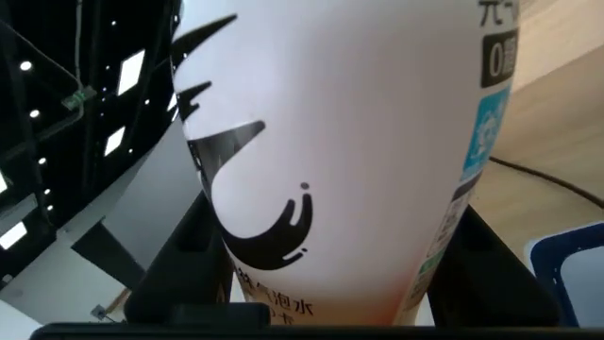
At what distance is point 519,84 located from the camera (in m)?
0.441

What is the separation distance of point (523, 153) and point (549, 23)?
0.665 ft

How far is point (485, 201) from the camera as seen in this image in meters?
0.345

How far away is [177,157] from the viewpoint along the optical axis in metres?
0.677

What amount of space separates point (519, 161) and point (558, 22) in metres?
0.214

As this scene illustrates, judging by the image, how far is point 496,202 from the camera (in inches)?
13.07

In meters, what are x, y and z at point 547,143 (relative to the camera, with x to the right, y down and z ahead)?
(0.268, -0.028, 0.329)

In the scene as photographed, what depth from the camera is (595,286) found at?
15.5 centimetres

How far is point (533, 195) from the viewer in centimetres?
30.1

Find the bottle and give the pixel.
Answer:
(340,161)

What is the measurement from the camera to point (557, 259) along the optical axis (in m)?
0.172

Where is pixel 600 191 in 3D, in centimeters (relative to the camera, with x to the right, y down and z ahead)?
(24.9, 1.8, 25.2)

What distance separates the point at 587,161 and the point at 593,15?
24.6 cm

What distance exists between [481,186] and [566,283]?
21.8 cm

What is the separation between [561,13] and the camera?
400mm
